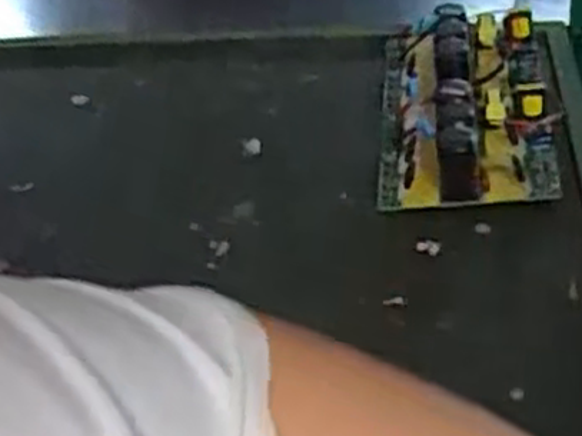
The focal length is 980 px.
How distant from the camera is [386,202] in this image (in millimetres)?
753

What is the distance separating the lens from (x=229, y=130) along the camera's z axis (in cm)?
86.9

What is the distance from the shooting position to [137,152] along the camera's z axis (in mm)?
885

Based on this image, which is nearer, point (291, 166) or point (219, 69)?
point (291, 166)

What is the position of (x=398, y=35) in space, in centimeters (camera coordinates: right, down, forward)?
(9.8, -16.9, 89.8)

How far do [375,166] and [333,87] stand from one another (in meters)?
0.127

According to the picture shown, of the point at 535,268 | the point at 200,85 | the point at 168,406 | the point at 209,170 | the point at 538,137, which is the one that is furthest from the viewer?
the point at 200,85

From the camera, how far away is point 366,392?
1.213 ft

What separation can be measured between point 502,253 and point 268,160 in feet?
0.732

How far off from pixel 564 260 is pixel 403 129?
0.594 ft

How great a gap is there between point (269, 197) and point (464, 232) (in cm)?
16.4

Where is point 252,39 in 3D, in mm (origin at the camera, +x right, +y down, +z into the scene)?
(-36, -170, 943)

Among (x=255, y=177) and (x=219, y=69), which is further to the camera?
(x=219, y=69)

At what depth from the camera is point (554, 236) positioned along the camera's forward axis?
0.699 metres

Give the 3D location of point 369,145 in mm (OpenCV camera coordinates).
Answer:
(64, -59, 803)

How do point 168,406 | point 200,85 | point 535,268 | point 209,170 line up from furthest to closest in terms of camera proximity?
point 200,85
point 209,170
point 535,268
point 168,406

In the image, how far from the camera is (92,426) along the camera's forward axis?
0.287m

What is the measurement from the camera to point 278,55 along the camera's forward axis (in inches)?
36.70

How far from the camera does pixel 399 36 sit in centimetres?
89.5

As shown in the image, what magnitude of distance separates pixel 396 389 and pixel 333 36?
61.4cm

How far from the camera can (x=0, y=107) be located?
37.88 inches

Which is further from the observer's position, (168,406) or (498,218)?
(498,218)

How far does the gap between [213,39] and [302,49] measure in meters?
0.086
